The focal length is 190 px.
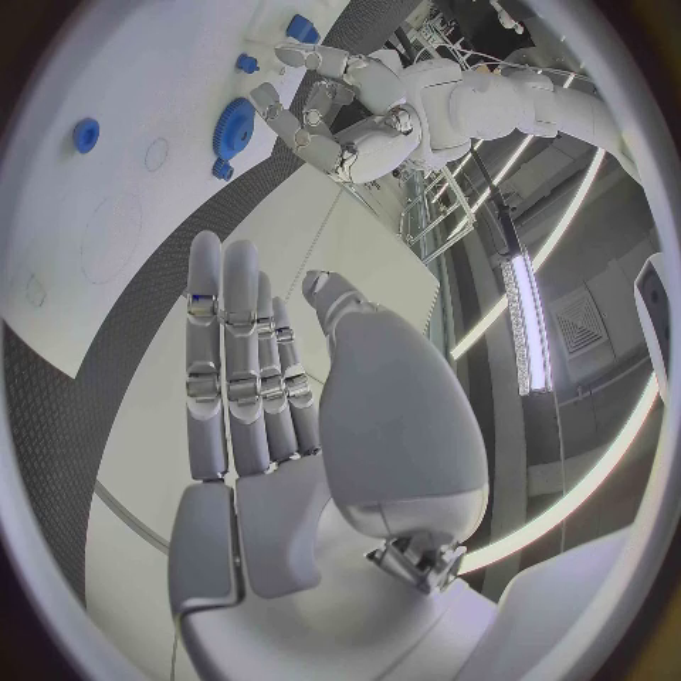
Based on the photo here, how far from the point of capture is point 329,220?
101.1 centimetres

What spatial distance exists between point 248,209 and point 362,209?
2.819 feet

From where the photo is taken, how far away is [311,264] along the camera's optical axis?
3.384 feet

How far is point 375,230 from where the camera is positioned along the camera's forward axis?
1089 mm

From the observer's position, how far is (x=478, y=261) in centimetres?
204.1

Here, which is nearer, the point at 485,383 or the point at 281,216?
the point at 281,216

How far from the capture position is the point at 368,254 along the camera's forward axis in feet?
3.63

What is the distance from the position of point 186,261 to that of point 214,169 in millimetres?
126

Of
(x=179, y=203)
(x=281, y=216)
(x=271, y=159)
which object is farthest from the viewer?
(x=281, y=216)

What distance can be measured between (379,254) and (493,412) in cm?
178.7

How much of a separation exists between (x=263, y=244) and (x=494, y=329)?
2398 millimetres

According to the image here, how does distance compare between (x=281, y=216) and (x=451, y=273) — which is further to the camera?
(x=451, y=273)

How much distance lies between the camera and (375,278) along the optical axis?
3.758 feet

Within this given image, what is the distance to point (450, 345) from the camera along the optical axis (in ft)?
6.82

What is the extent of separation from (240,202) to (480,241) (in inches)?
117.36

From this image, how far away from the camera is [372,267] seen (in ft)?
3.70

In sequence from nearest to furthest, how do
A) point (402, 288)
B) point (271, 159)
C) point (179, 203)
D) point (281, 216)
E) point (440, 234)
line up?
point (179, 203)
point (271, 159)
point (281, 216)
point (402, 288)
point (440, 234)

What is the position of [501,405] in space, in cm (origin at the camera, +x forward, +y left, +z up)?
(148.2, -175.0, -54.6)

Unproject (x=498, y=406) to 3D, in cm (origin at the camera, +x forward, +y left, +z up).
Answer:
(150.4, -172.9, -56.1)

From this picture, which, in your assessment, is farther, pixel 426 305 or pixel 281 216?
pixel 426 305

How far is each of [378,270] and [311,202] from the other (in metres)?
0.52

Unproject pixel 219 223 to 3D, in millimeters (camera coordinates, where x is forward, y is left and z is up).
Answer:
(275, 199, 163)

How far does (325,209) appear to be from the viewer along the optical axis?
99.9cm
